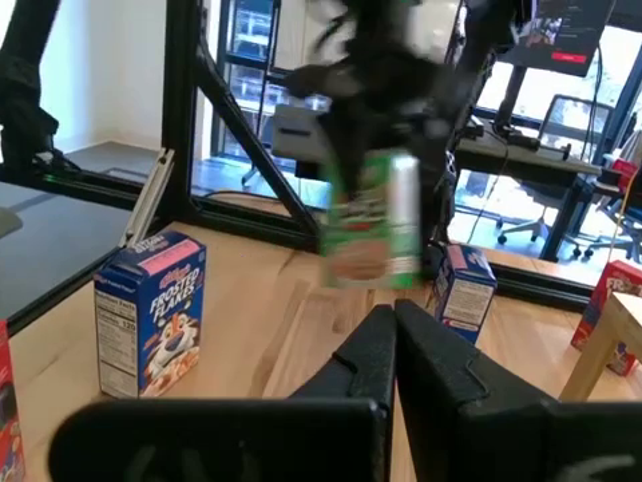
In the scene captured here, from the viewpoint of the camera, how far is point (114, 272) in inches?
12.09

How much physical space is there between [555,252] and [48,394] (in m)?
2.730

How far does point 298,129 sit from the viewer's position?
112.3 centimetres

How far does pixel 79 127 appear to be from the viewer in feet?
11.422

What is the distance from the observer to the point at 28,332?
0.411m

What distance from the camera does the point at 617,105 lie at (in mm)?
3232

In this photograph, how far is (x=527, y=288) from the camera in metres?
0.636

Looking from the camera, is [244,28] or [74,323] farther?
[244,28]

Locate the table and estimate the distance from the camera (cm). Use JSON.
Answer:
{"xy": [301, 322], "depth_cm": 49.3}

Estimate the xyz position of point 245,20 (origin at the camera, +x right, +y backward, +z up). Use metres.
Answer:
(-0.577, -3.389, 1.701)

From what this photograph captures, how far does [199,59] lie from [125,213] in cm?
32.4

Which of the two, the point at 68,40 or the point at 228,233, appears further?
the point at 68,40

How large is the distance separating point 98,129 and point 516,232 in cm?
347.0

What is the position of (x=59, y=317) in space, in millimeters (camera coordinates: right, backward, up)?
(-250, -435, -74)

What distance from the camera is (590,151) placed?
3294mm

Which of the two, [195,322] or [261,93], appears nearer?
[195,322]

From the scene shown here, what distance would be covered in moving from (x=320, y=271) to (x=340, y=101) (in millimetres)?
308

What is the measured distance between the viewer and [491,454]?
0.046m
